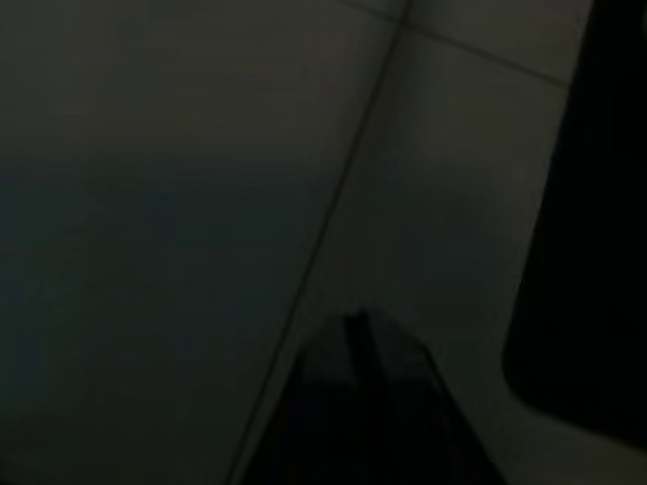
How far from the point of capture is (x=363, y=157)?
31.82 inches

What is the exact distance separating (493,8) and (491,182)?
0.226m

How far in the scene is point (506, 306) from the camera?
773 mm

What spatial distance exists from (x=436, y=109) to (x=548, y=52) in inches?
6.44

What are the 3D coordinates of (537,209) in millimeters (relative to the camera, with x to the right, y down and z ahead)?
(225, -35, 814)

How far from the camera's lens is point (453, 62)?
2.835ft

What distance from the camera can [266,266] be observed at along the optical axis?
750mm

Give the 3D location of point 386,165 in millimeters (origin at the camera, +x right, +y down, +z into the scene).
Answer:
(66, -81, 809)

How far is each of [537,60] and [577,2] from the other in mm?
103

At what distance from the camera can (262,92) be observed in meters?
0.812

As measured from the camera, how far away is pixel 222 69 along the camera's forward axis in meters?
0.817

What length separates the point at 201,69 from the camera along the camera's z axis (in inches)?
32.04

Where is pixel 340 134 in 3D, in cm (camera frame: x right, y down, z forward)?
(1.8, -11.3, 81.1)

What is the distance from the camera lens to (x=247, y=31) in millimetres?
838

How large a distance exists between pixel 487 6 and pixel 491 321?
1.238 ft

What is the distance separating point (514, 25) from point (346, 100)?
229 millimetres

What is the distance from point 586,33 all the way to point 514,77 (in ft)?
0.380

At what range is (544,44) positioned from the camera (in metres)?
0.890
